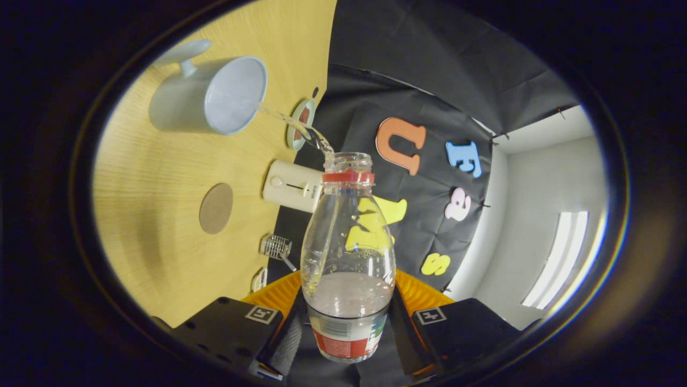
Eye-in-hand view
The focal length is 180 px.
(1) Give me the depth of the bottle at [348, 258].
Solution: 0.088 m
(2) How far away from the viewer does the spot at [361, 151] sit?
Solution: 0.829 m
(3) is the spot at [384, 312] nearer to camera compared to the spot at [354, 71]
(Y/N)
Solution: Y
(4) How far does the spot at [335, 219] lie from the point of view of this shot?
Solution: 0.093 m
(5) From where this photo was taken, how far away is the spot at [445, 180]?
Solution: 0.993 m
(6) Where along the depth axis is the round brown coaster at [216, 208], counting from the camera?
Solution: 0.239 m
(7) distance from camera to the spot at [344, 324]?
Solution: 0.081 m
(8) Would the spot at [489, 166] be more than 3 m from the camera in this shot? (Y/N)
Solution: N
